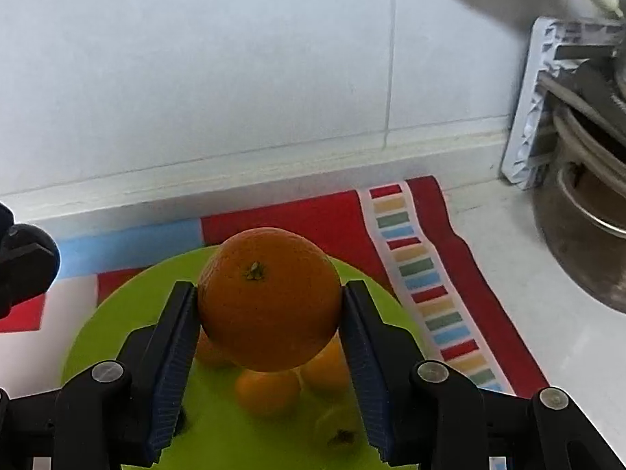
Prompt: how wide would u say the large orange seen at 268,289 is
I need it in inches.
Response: 1.6 inches

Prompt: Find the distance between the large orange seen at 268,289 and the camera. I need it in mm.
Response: 105 millimeters

